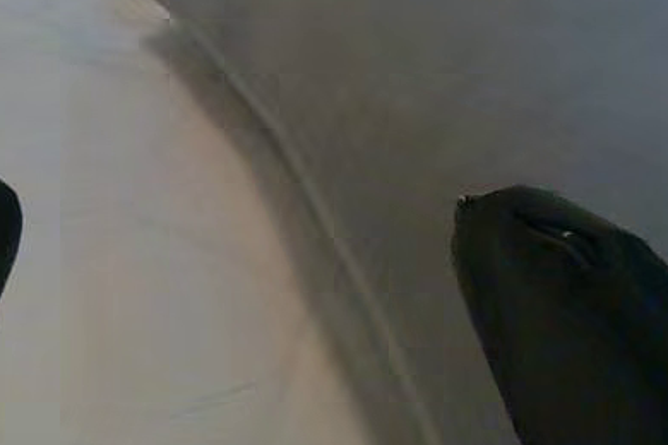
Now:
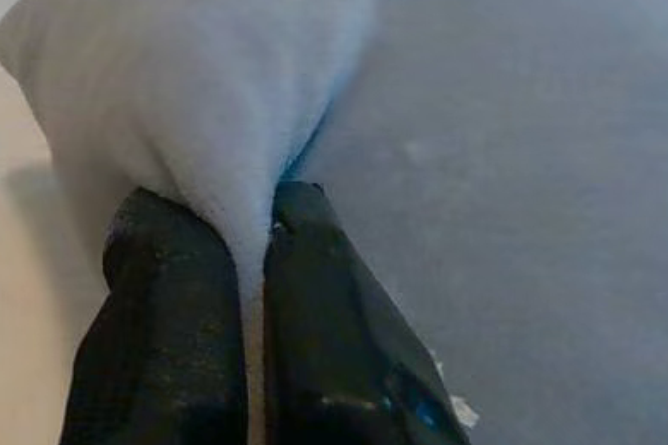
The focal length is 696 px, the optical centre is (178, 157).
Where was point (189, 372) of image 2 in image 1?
on the gripper
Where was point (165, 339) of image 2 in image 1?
on the gripper
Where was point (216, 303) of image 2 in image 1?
on the gripper
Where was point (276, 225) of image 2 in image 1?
on the gripper
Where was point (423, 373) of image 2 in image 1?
on the gripper
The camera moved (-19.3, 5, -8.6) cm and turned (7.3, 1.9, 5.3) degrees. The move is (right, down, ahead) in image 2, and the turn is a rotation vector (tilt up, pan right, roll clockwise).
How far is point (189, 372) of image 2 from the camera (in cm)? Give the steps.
In image 1: it moves with the camera, so can't triangulate
Depth ≈ 6.2 cm
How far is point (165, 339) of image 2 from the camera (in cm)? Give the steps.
In image 1: it moves with the camera, so can't triangulate
Depth ≈ 6.4 cm
